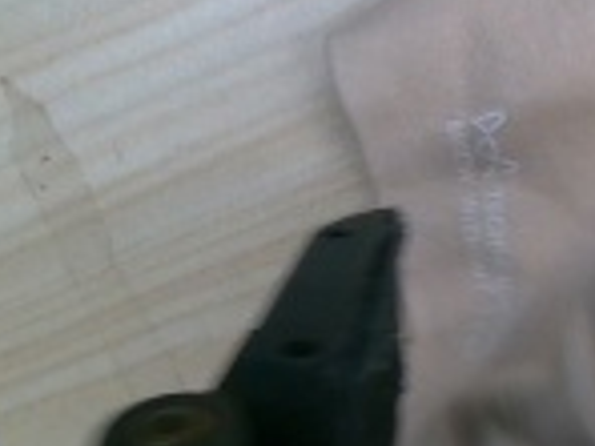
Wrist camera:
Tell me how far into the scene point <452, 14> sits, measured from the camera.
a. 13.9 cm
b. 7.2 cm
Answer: a. 13.9 cm
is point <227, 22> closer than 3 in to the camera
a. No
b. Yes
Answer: a. No
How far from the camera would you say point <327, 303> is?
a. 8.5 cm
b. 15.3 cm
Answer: a. 8.5 cm
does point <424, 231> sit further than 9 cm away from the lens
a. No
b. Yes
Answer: b. Yes
